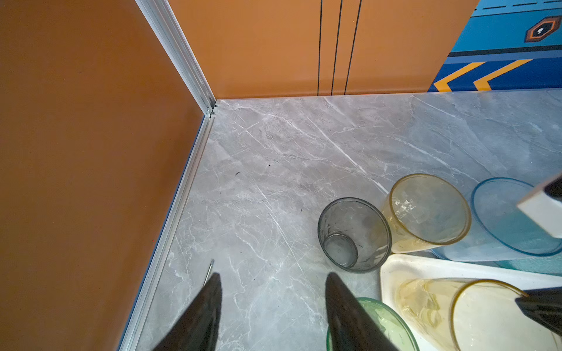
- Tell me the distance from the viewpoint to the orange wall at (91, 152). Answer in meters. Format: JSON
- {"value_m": 0.324}
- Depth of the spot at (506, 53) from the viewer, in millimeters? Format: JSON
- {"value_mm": 415}
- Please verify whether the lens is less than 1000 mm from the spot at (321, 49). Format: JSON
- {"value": true}
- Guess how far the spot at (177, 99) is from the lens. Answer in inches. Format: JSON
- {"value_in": 20.2}
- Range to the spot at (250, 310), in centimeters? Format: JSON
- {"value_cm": 33.4}
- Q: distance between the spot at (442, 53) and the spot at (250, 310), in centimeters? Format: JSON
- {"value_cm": 62.6}
